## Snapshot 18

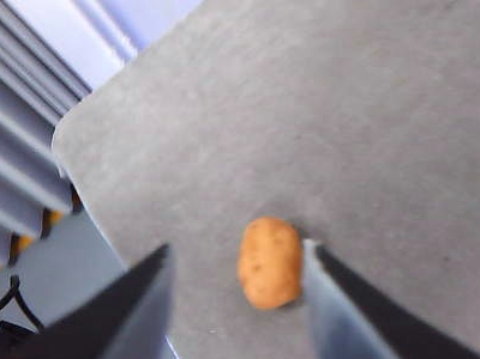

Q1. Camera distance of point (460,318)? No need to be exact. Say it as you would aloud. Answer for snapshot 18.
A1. forty-six centimetres

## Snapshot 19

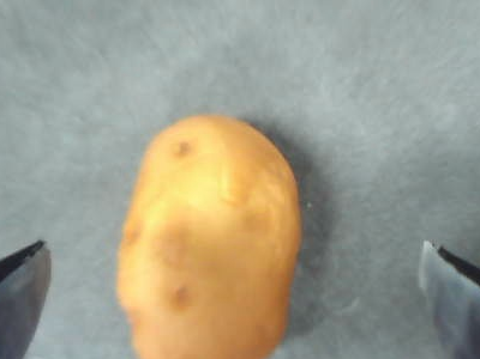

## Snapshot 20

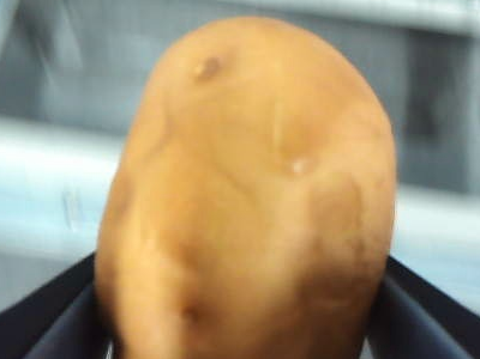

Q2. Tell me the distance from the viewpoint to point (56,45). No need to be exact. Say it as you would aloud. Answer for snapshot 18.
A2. one hundred forty-nine centimetres

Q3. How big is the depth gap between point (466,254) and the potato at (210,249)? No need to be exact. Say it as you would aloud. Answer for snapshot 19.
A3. four centimetres

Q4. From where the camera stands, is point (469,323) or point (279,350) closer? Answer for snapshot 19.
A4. point (469,323)

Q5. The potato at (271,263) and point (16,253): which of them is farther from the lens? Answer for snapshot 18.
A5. point (16,253)

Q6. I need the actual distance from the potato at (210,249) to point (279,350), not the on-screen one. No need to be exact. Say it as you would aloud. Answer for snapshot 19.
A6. seven centimetres

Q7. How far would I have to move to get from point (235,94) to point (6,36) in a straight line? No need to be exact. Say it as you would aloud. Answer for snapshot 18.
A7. one hundred four centimetres

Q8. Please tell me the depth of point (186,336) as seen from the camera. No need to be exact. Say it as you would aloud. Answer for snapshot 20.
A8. eight centimetres

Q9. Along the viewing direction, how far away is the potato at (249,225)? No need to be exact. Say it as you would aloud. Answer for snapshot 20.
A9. eight centimetres

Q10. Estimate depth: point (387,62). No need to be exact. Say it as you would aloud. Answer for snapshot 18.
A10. sixty-four centimetres

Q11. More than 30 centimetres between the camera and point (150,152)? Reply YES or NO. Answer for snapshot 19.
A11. NO

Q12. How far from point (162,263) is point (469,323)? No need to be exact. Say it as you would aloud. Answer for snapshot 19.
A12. ten centimetres

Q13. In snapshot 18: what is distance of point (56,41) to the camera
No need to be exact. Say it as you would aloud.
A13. one hundred forty-eight centimetres

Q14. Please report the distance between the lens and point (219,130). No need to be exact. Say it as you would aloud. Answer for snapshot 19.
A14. nineteen centimetres

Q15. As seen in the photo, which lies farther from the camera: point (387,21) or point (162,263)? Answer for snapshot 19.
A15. point (387,21)

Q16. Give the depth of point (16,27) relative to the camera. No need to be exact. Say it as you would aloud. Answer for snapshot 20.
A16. twenty-nine centimetres

